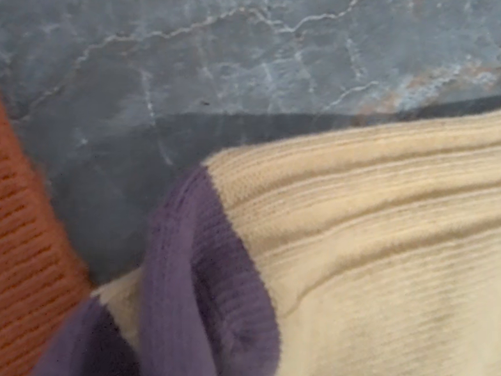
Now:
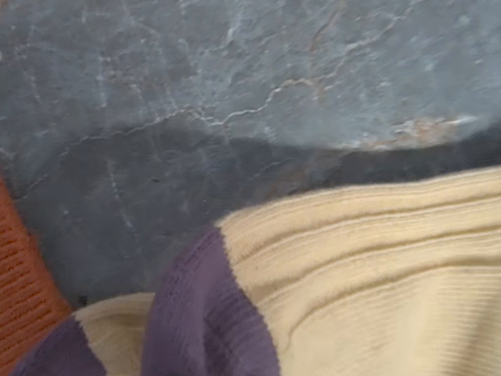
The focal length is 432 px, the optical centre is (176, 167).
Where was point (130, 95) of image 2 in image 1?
out of view
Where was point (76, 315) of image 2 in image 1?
[99, 282]
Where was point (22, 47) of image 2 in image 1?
out of view
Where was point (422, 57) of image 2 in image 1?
out of view
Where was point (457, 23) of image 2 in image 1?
out of view
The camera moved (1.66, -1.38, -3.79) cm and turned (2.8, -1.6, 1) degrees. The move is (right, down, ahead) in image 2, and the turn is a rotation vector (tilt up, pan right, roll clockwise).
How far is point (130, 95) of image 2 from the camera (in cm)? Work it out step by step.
In image 1: out of view, so can't triangulate
Depth by eye ~ 14.2 cm
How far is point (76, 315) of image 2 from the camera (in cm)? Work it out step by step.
In image 1: (99, 282)
Lens distortion: small, but non-square pixels can throw off triangulation
Depth by eye ~ 13.0 cm
